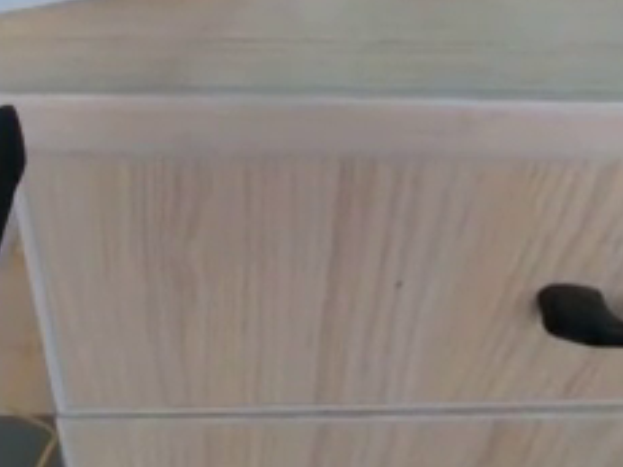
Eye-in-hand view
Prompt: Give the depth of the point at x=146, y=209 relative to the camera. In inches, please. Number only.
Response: 9.6

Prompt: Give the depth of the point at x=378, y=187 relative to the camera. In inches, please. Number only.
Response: 9.5

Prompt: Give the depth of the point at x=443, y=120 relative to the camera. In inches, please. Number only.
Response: 8.7

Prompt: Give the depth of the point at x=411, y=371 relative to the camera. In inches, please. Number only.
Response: 12.4

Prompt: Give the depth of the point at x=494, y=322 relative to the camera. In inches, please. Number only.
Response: 11.7

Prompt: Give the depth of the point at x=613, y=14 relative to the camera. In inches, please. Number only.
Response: 10.0

